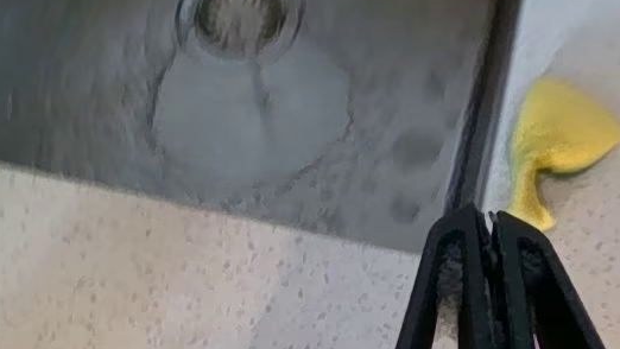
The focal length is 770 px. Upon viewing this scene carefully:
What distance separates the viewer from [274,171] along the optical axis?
69.0 centimetres

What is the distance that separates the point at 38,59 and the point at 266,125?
227mm

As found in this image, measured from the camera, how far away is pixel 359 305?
39.8 centimetres

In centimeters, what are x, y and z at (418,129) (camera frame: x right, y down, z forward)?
(10.0, -4.0, 69.4)

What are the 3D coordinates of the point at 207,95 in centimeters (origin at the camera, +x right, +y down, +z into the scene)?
(-9.1, -7.1, 73.4)

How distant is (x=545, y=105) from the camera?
43.1 centimetres

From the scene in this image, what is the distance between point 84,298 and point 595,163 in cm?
28.9

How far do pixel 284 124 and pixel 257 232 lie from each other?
0.956 feet

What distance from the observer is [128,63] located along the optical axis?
758mm

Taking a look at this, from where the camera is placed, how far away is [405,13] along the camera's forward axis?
0.754 m

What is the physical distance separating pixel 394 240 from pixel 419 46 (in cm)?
20.0

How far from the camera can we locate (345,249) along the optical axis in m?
0.420

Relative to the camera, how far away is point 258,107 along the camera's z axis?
72.3 cm

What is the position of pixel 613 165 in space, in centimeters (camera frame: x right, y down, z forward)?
(17.2, -0.6, 41.7)

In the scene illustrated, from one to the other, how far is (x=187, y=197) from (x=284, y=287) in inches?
11.60

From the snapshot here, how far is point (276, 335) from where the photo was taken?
0.398m

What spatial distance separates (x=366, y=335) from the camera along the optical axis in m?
0.389
